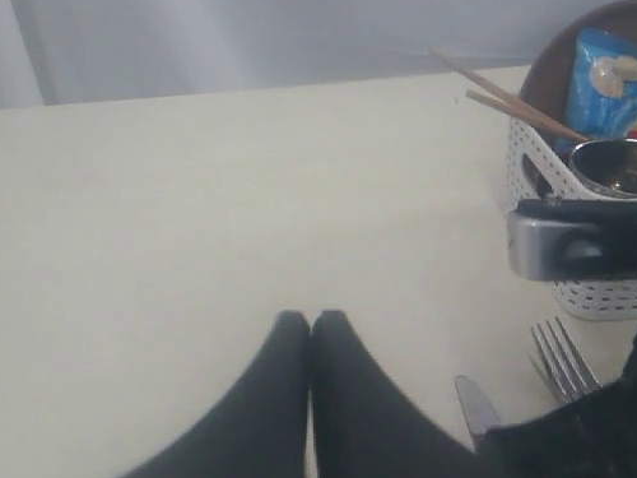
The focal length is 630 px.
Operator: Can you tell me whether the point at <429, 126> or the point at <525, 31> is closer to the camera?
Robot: the point at <429, 126>
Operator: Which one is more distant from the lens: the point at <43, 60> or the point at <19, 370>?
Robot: the point at <43, 60>
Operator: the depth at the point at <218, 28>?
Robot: about 69.9 centimeters
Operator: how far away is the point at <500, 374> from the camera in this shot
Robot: about 35.2 centimeters
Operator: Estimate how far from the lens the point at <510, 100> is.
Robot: about 41.3 centimeters
